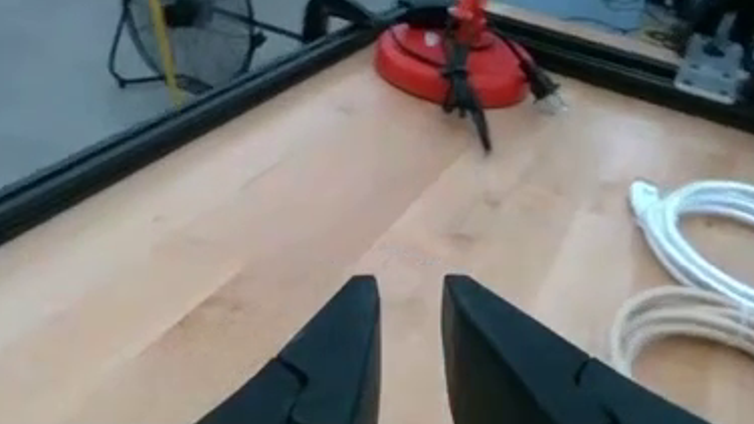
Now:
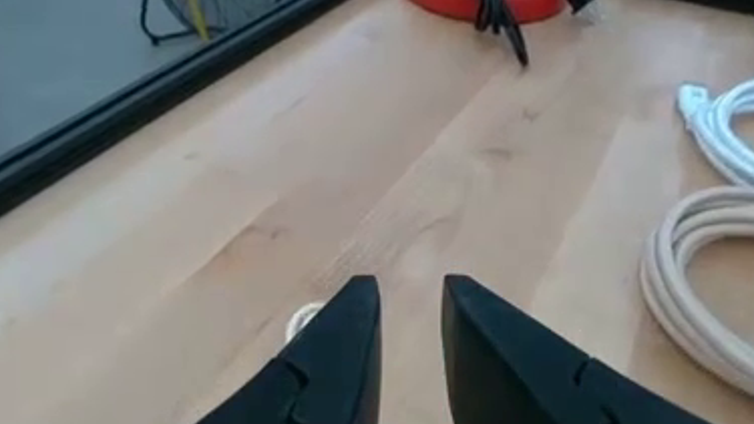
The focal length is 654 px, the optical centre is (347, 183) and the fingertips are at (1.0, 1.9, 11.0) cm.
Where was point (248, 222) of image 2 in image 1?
[211, 291]
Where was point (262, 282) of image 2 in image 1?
[222, 355]
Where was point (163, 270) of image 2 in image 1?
[123, 337]
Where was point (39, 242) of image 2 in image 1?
out of view
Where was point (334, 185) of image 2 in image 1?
[299, 260]
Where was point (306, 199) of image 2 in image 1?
[270, 272]
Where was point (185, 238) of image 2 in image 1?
[147, 304]
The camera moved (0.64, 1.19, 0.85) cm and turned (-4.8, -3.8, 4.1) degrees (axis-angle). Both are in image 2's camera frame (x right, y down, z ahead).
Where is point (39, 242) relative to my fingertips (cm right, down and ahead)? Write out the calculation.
Match in image 1: out of view, so can't triangulate
Depth ≈ 32.3 cm
Right of the camera = (x − centre x) × depth ÷ focal length = (39 − 347) × 32.3 ÷ 654 = -15.2 cm
Down from the camera = (y − centre y) × depth ÷ focal length = (242 − 183) × 32.3 ÷ 654 = 2.9 cm
From the fingertips = (right, down, depth) − fingertips = (-15.2, 2.9, 32.3) − (1.0, 1.9, 11.0) = (-16.2, 1.0, 21.3) cm
Between the fingers? no
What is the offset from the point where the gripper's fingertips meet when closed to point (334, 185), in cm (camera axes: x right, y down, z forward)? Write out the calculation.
Match in image 1: (299, 260)
Lens distortion: small
With the camera's turn undone = (299, 260) rotated by (4.8, 3.8, -4.1) degrees = (346, 206)
Shift in y = 206 − 185 = 21 px
Pixels from centre = 206 − 183 = 23 px
Depth = (focal length × move down − pixels from centre × move ahead) ÷ shift = (654 × 1.19 − 23 × 0.85) ÷ 21 = (778.26 − 19.55) ÷ 21 = 758.71 ÷ 21 = 36.1 cm
Right of the camera = (x − centre x) × depth ÷ focal length = (334 − 347) × 36.1 ÷ 654 = -0.7 cm
Down from the camera = (y − centre y) × depth ÷ focal length = (185 − 183) × 36.1 ÷ 654 = 0.1 cm
From the fingertips = (right, down, depth) − fingertips = (-0.7, 0.1, 36.1) − (1.0, 1.9, 11.0) = (-1.7, -1.8, 25.1) cm
Between the fingers? no
